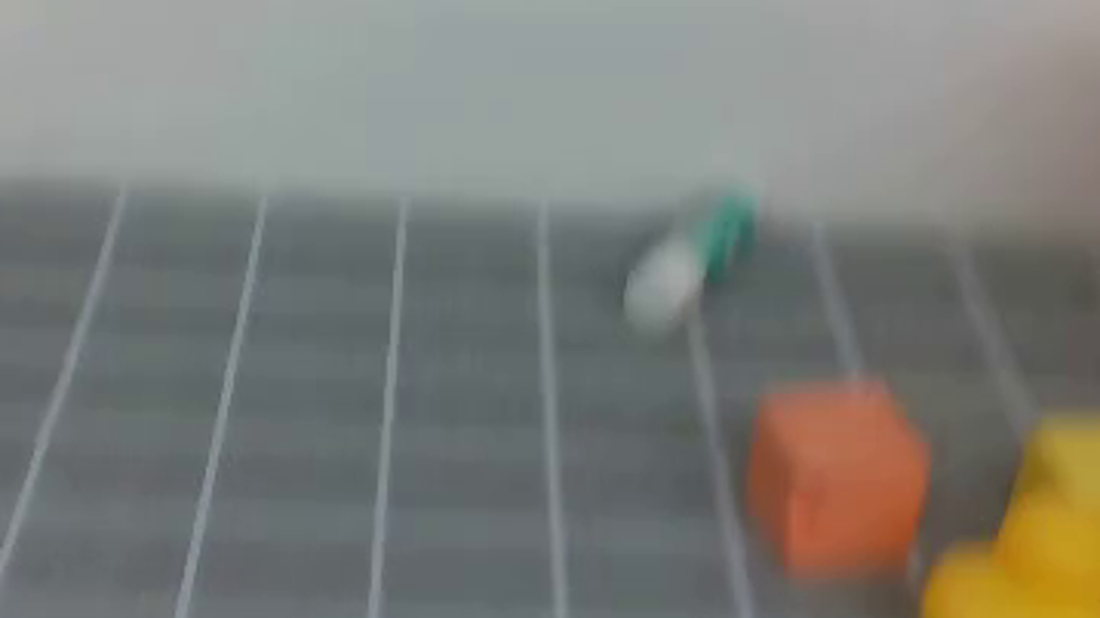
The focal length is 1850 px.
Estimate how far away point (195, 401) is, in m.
0.566
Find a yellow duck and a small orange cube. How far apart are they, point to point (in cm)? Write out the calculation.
Yellow duck: at (1021, 604), depth ≈ 46.7 cm
Small orange cube: at (837, 478), depth ≈ 49.1 cm
Difference in the image plane ≈ 5.1 cm
Depth difference = 49.1 − 46.7 = 2.4 cm
Straight-line distance = √(difference in the image plane² + depth difference²) = √(5.1² + 2.4²) = 5.6 cm
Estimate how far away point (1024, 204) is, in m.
0.664
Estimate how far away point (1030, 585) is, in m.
0.467
